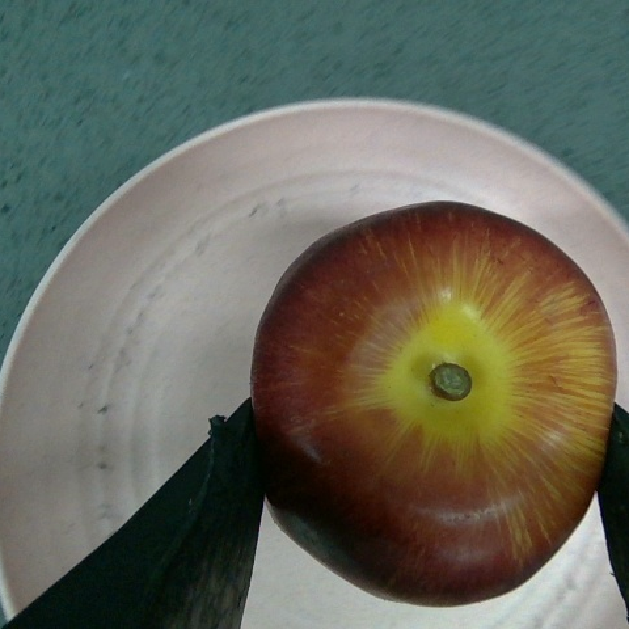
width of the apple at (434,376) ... 6.2 cm
